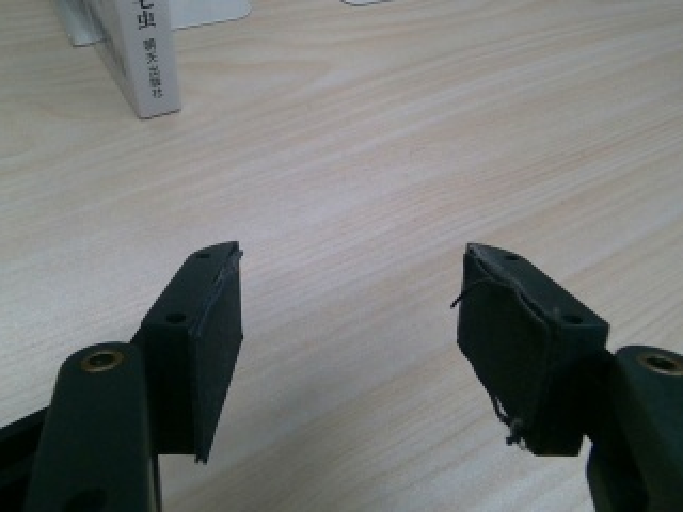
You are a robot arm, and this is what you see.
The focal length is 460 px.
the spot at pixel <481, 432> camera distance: 137mm
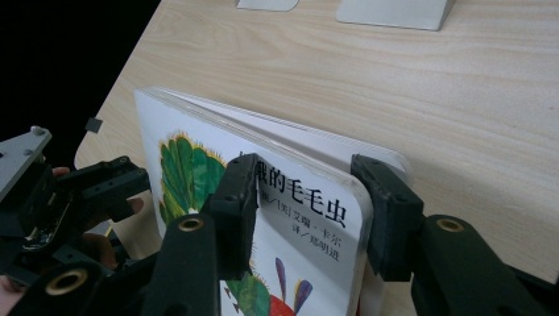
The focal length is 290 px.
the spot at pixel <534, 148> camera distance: 137mm
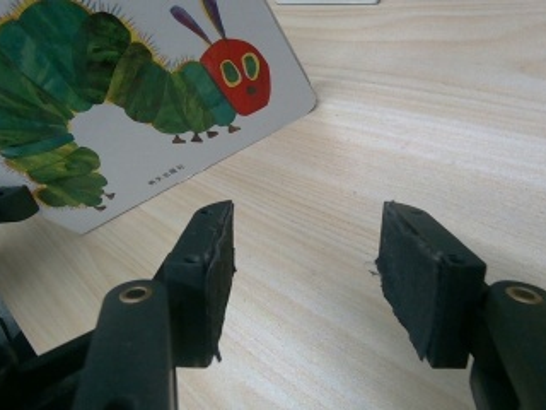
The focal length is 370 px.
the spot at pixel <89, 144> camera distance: 193mm
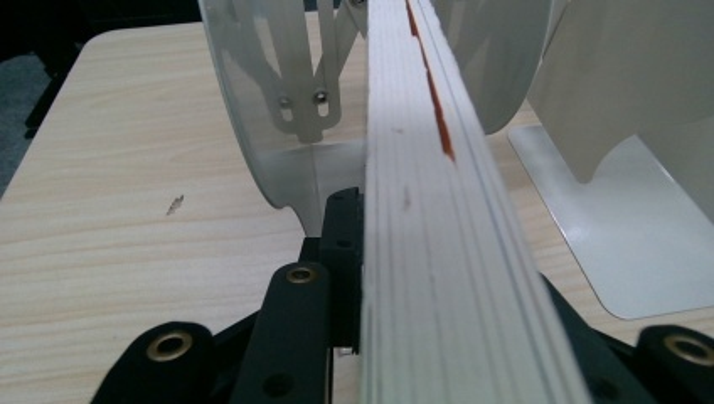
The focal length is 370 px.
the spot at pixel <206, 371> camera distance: 66mm
